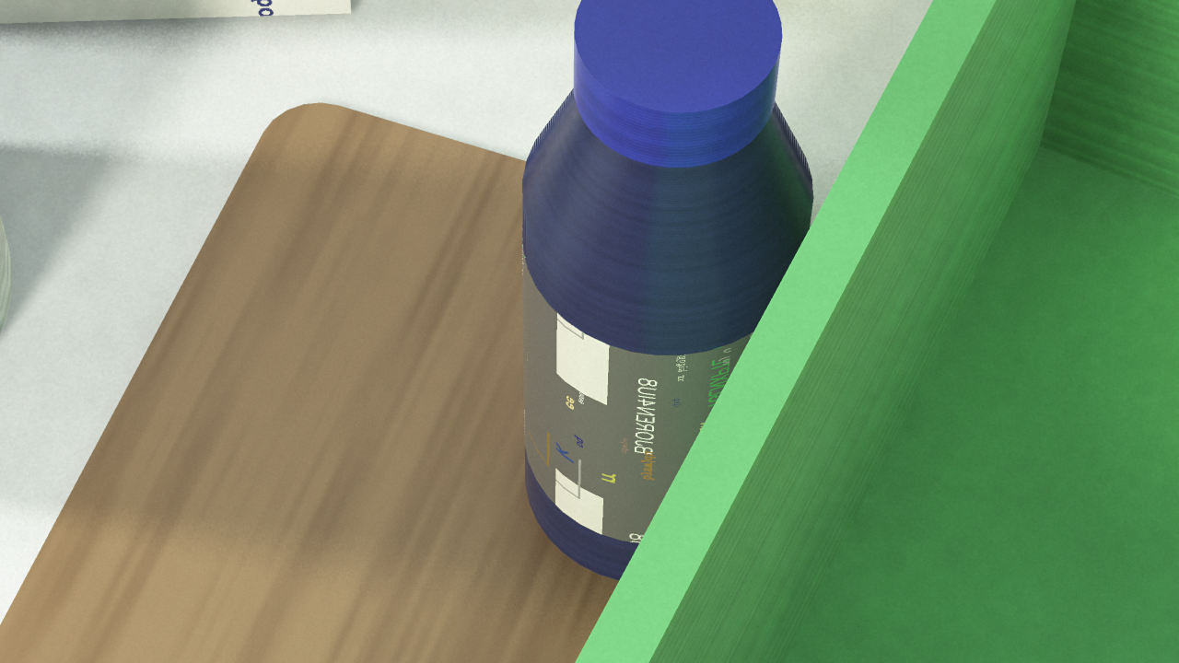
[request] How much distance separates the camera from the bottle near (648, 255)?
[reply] about 412 mm
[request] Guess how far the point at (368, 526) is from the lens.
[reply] about 496 mm
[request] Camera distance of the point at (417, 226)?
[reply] about 533 mm
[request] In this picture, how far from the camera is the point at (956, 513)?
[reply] about 496 mm
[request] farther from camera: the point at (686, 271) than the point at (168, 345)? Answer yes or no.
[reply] no
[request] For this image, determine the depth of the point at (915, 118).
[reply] about 398 mm
